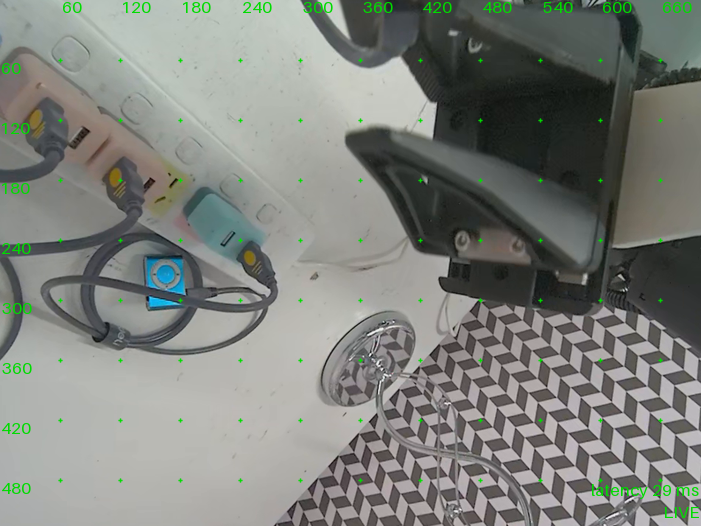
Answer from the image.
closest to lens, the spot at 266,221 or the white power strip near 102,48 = white power strip near 102,48
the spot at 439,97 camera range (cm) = 18
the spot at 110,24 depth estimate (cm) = 33
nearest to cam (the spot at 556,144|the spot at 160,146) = spot at 556,144
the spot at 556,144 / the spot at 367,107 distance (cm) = 31
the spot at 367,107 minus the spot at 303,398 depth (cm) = -20
